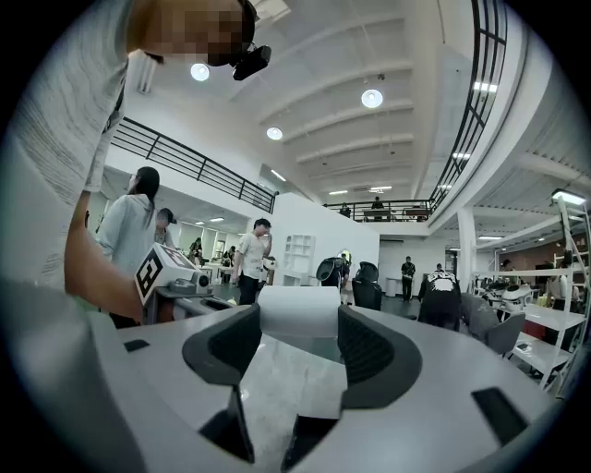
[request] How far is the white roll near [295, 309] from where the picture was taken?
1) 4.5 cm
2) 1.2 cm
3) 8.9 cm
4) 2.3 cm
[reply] 3
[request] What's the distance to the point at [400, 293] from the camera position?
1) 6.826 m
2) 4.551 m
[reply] 2
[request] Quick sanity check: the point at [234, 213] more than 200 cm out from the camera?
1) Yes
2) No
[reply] 1
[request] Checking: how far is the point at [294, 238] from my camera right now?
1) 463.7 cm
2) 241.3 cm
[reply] 1
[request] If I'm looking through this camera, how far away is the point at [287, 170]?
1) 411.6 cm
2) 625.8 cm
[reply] 2
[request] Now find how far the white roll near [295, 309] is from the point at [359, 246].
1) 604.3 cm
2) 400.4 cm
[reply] 2
